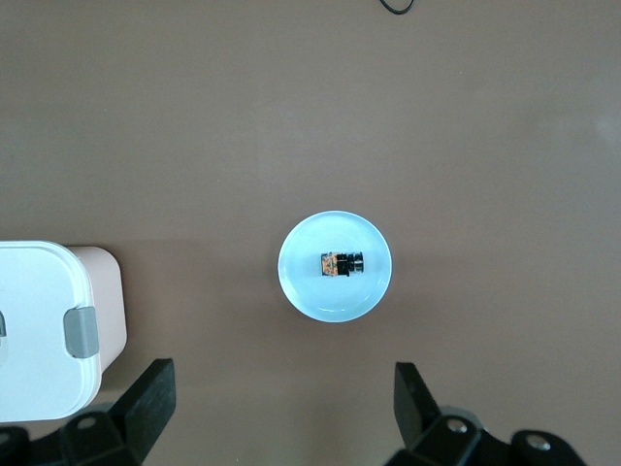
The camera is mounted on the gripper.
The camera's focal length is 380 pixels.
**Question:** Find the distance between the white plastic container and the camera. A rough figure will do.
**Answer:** The estimated depth of the white plastic container from the camera is 473 mm.

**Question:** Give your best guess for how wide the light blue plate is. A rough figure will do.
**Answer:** The width of the light blue plate is 184 mm.

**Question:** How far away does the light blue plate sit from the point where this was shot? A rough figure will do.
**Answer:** From where the picture was taken, the light blue plate is about 634 mm away.

